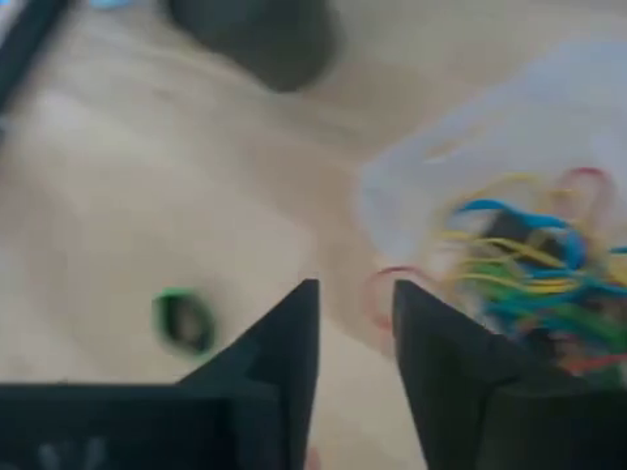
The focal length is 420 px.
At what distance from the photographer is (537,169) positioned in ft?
0.832

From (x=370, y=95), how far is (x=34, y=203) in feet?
1.228

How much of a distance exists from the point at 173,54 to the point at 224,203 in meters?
0.190

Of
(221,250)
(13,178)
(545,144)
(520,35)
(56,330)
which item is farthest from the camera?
(13,178)

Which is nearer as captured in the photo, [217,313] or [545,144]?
[545,144]

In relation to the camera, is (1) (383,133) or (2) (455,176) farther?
(1) (383,133)

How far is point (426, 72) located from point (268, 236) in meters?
0.166

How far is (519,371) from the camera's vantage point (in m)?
0.060

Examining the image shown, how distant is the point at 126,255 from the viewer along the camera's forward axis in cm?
37.7

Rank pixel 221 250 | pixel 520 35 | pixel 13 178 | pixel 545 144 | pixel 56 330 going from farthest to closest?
pixel 13 178, pixel 56 330, pixel 221 250, pixel 520 35, pixel 545 144

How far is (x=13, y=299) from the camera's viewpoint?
425 mm

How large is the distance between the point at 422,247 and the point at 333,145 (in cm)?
10.4

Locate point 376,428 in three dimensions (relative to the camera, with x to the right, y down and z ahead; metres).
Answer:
(0.038, 0.115, 0.252)

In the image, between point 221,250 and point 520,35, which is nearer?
point 520,35

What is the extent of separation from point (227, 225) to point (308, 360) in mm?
275

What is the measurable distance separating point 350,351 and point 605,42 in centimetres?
24.9

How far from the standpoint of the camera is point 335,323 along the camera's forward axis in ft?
0.920

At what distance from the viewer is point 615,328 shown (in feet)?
0.619

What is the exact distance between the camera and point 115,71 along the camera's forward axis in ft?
1.511

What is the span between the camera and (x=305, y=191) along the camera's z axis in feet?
1.043

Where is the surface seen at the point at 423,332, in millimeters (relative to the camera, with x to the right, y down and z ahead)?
(21, 19, 82)

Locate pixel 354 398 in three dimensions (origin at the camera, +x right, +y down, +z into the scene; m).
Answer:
(0.025, 0.101, 0.262)

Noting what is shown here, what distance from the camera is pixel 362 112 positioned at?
0.316 m
